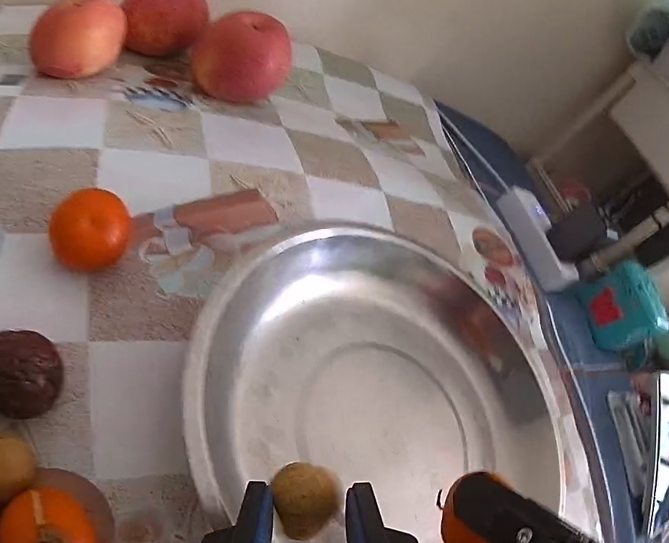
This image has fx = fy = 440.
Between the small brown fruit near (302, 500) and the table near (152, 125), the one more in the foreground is the small brown fruit.
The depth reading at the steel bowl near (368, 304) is 26.4 cm.
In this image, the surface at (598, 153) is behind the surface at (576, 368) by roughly 31.1 cm.
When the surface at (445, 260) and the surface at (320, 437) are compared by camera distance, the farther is the surface at (445, 260).
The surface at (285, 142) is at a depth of 31.4 cm.
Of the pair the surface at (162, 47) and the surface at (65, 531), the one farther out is the surface at (162, 47).
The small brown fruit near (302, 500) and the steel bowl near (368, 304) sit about 16.1 cm from each other.
